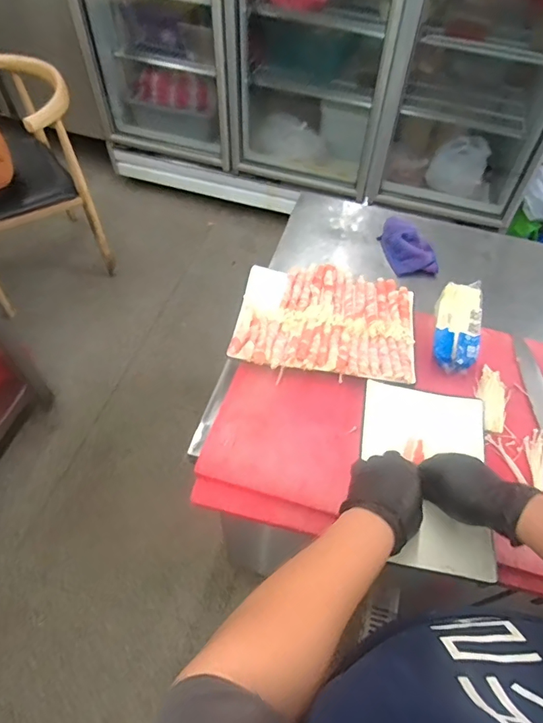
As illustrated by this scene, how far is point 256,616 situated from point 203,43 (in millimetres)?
2218

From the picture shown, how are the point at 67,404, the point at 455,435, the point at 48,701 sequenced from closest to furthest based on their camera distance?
the point at 455,435 → the point at 48,701 → the point at 67,404

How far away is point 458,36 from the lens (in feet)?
5.522

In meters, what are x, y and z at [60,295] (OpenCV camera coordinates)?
(-0.836, -0.267, 1.890)

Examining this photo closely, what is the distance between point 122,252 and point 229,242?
488 mm

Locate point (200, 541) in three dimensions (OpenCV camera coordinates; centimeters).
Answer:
(-19.0, 49.0, 128.9)

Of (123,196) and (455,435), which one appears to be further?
(123,196)

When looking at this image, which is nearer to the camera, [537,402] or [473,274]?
[537,402]

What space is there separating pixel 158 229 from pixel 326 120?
88.0 cm

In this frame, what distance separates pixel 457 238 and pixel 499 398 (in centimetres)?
43.6

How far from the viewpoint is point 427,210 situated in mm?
1962

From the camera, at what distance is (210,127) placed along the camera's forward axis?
2011mm

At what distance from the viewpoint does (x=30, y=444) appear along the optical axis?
1452mm

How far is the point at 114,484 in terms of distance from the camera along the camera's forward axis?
1376mm

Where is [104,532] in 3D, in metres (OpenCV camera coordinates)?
(-0.457, 0.471, 1.325)

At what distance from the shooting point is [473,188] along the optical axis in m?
1.964

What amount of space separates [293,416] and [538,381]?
15.89 inches

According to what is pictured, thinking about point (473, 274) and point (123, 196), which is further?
point (123, 196)

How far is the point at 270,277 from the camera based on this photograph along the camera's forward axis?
793mm

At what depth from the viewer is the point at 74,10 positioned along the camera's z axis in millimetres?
1754

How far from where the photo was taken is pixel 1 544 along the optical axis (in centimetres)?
131.9

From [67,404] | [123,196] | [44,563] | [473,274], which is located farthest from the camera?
[123,196]

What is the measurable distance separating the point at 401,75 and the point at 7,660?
2.062m
